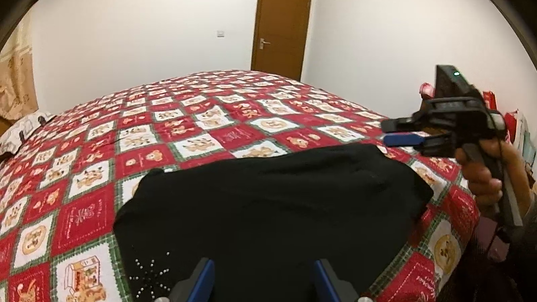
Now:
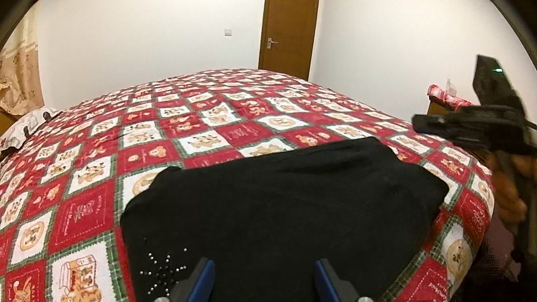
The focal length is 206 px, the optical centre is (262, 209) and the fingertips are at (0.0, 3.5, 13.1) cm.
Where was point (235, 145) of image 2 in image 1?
[228, 148]
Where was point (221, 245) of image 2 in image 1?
[219, 245]
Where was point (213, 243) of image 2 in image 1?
[209, 241]
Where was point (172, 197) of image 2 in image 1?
[165, 200]
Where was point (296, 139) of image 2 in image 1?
[287, 141]
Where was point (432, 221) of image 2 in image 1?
[418, 218]
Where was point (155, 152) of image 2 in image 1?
[152, 156]
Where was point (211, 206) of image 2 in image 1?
[207, 206]
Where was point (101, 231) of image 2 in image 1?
[103, 233]
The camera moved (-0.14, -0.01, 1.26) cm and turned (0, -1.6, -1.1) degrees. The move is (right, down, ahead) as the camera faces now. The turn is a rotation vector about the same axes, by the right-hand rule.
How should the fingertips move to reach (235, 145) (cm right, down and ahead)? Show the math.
Same point in image 1: (228, 148)
Lens distortion: small
Without the rotation = (228, 148) rotated by (0, 1.6, 1.1) degrees = (235, 148)
Shift in y = 148 - 145 = 3 px, too small to triangulate
Estimated depth ≈ 29.7 cm
Right of the camera ≈ -4.1 cm
Down from the camera ≈ -9.6 cm
From the fingertips = (right, down, depth) - fingertips = (-4.1, -9.6, 29.7) - (0.0, 3.5, 13.1) = (-4.1, -13.1, 16.6) cm
Is that point where the fingertips would close? no
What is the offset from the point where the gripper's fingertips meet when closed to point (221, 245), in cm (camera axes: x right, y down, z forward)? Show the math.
Same point in image 1: (219, 245)
Lens distortion: small
Without the rotation = (219, 245) rotated by (0, 1.6, 1.1) degrees = (224, 244)
Shift in x = 224 - 221 = 3 px, too small to triangulate
Estimated depth ≈ 13.4 cm
Right of the camera = (x - centre x) · depth / focal length = (221 - 262) · 13.4 / 206 = -2.7 cm
Down from the camera = (y - centre y) · depth / focal length = (245 - 209) · 13.4 / 206 = 2.3 cm
From the fingertips = (right, down, depth) - fingertips = (-2.7, 2.3, 13.4) - (0.0, 3.5, 13.1) = (-2.7, -1.2, 0.3) cm
Is that point where the fingertips would close? maybe
